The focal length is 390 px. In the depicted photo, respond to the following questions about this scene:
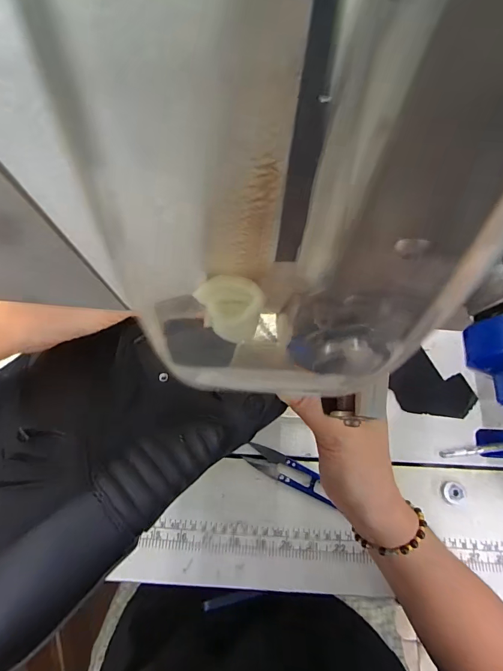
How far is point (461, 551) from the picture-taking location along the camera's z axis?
0.381m

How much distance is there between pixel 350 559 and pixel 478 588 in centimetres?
11.2

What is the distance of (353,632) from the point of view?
1.627 feet

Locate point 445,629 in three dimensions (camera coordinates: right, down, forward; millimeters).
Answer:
(148, 224, 300)

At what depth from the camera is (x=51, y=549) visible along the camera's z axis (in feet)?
0.577

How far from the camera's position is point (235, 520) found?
391 mm

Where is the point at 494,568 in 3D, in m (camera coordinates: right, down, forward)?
(0.235, 0.224, 0.379)

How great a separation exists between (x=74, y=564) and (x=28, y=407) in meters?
0.086

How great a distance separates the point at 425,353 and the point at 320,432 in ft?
0.873

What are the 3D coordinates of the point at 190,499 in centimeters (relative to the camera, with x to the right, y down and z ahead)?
(-6.1, 16.5, 39.5)

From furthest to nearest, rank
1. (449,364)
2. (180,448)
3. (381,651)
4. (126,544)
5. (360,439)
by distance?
(381,651)
(449,364)
(360,439)
(180,448)
(126,544)

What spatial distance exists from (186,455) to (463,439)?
338 mm

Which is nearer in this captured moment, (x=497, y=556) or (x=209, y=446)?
(x=209, y=446)

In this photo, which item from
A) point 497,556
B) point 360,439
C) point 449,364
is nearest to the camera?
point 360,439

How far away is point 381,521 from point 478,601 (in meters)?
0.123

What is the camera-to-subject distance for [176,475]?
0.705 ft

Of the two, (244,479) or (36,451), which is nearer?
(36,451)

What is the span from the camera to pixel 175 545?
0.379 m

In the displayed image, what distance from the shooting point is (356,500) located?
0.240 meters

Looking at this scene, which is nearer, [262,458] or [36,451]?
[36,451]

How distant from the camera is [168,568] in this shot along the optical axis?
1.216 ft

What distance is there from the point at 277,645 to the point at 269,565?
0.184 metres

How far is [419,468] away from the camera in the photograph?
0.408 m
